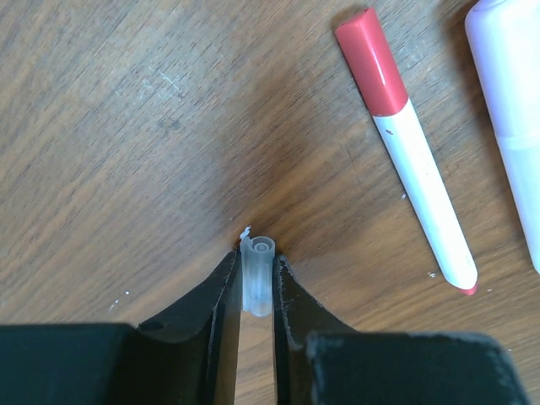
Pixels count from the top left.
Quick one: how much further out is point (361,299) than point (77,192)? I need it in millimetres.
25

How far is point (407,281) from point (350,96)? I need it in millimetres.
92

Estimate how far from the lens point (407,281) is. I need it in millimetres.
154

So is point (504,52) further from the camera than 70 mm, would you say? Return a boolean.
true

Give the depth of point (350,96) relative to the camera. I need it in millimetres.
111

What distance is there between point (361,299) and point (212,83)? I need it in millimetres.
120

